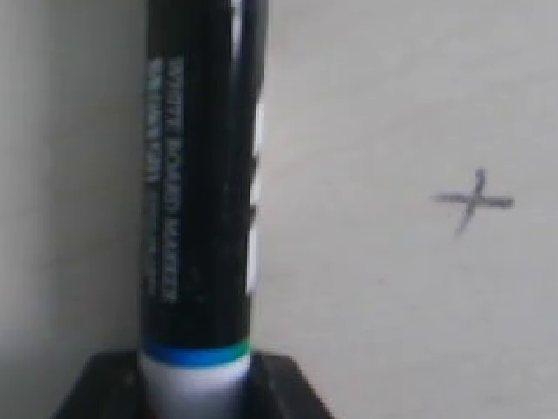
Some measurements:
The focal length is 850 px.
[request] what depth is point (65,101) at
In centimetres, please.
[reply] About 11.0 centimetres.
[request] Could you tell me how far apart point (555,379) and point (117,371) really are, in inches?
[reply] roughly 2.4 inches
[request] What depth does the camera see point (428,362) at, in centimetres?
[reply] Estimated at 12.2 centimetres.
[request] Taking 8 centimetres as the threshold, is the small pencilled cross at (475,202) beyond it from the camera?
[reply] yes
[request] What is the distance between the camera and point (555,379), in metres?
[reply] Depth: 0.124 metres.
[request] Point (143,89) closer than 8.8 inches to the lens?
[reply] yes
